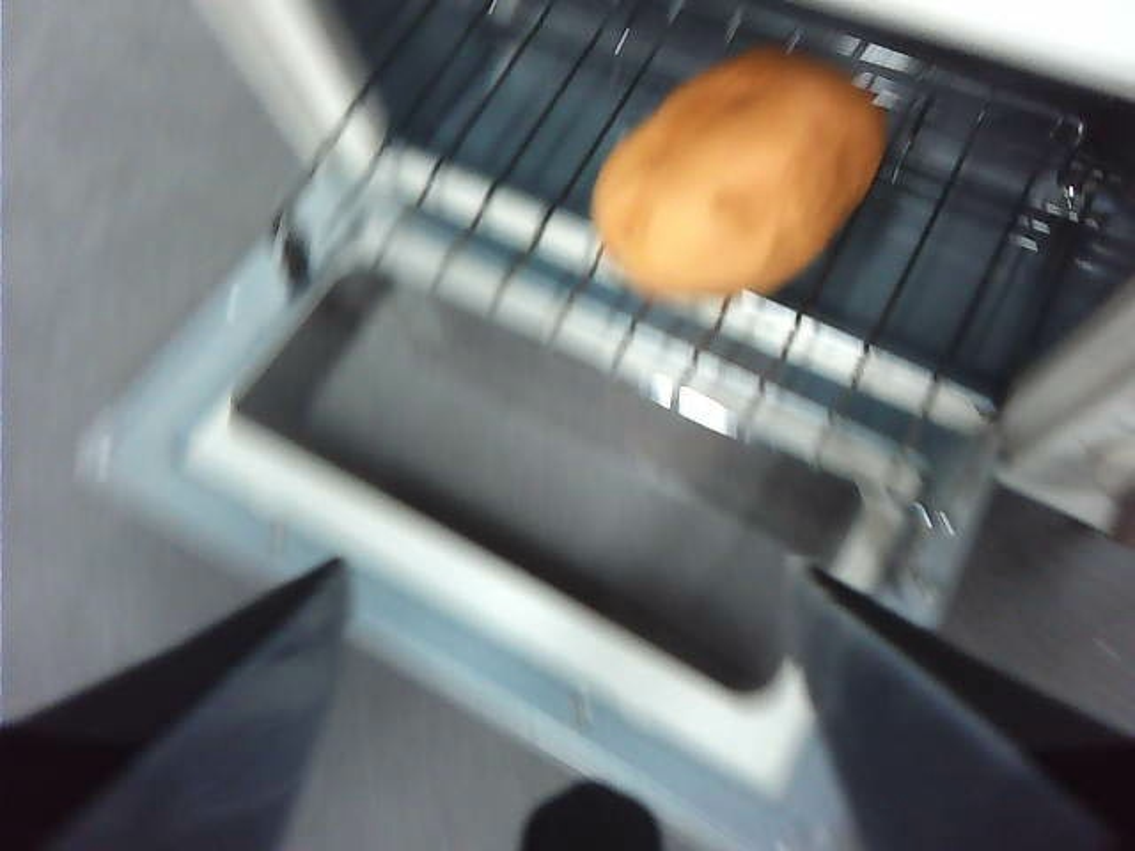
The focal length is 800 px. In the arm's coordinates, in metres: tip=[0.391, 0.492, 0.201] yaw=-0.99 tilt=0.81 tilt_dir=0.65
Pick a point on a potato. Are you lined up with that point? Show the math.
Potato: pixel (738, 172)
Going straight down, the gripper lands at: (605, 678)
Gap right in the picture ≈ 0.038 m
Gap up in the picture ≈ 0.121 m
Picture right, in the arm's axes = (cos(yaw), sin(yaw)) = (cos(-0.99), sin(-0.99)) = (0.549, -0.836)
Picture up, in the arm's axes = (-sin(yaw), cos(yaw)) = (0.836, 0.549)
Move = gap right × picture right + gap up × picture up = 0.038 × (0.549, -0.836) + 0.121 × (0.836, 0.549) = (0.122, 0.035) m
Target = tip + move = (0.391, 0.492) + (0.122, 0.035) = (0.513, 0.527) m
Length of the move = √(0.122² + 0.035²) = 0.127 m
Lined up (within 0.02 m)? 0.127 ≥ 0.02, so no
